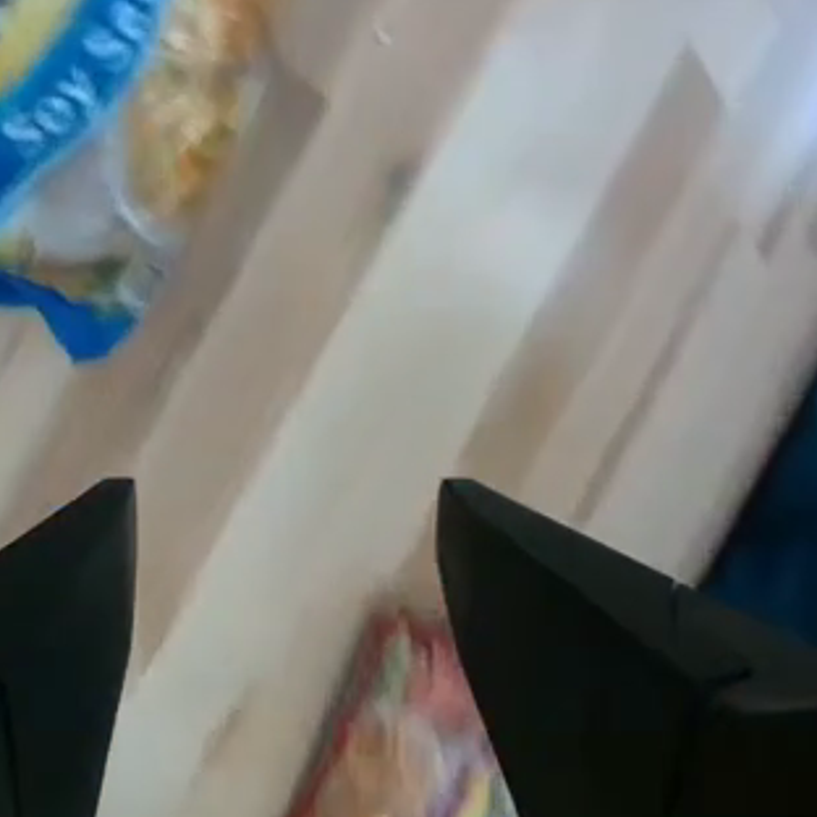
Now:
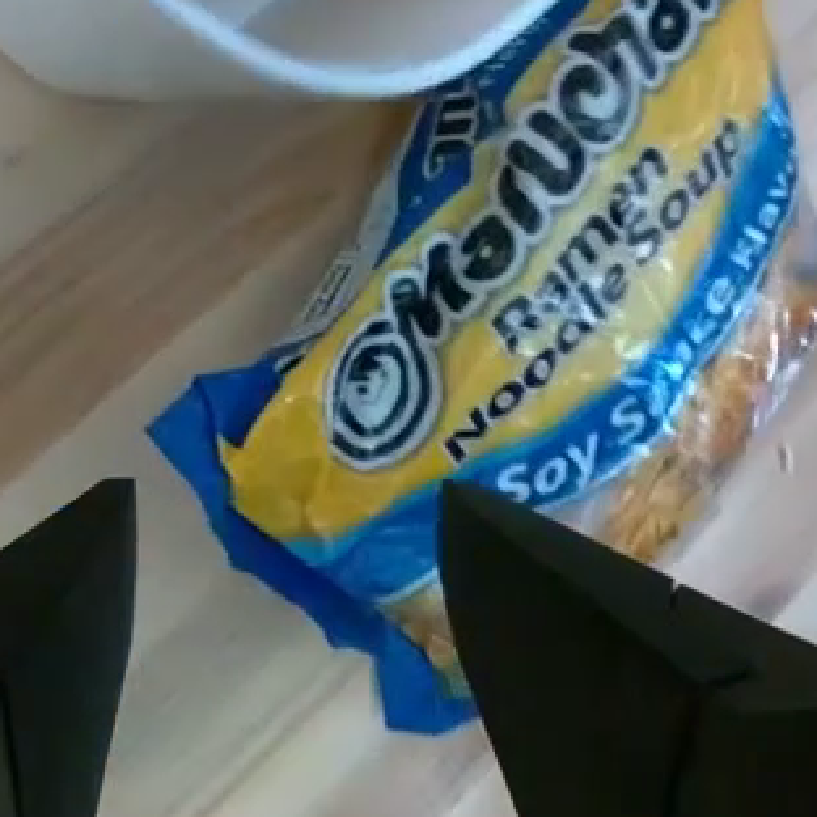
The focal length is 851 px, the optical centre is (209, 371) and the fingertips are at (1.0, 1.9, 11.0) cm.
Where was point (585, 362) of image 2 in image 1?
[28, 7]
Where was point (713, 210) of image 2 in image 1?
out of view
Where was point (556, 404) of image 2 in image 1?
[20, 52]
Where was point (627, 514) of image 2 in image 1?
[154, 124]
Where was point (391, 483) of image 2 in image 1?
out of view
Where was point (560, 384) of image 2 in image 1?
[13, 33]
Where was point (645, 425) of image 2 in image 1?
[131, 50]
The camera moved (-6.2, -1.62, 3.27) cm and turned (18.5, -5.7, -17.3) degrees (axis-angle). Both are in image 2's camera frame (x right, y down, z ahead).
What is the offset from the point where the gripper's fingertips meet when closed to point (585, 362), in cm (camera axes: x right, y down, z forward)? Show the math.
In image 1: (28, 7)
Lens distortion: small
Without the rotation = (28, 7) rotated by (-18.5, 5.7, 17.3) degrees = (192, 279)
Shift in x = 192 - 585 = -393 px
Pixels from centre = 192 - 209 = -17 px
Depth = (focal length * move right - pixels from centre * move ahead) / shift = (851 * (-6.2) - (-17) * 3.27) / (-393) = (-5276.2 - (-55.59)) / (-393) = -5220.61 / (-393) = 13.3 cm
Right of the camera = (x - centre x) * depth / focal length = (585 - 209) * 13.3 / 851 = 5.9 cm
Down from the camera = (y - centre y) * depth / focal length = (362 - 371) * 13.3 / 851 = -0.1 cm
Offset = (right, down, depth) - fingertips = (5.9, -0.1, 13.3) - (1.0, 1.9, 11.0) = (4.9, -2.0, 2.3) cm
Between the fingers? no
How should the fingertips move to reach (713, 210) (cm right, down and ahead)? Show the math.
In image 1: out of view, so can't triangulate
Depth: about 14.6 cm
Right of the camera: about 8.8 cm
Down from the camera: about -2.8 cm
Offset = (right, down, depth) - fingertips = (8.8, -2.8, 14.6) - (1.0, 1.9, 11.0) = (7.8, -4.7, 3.6) cm
Between the fingers? no
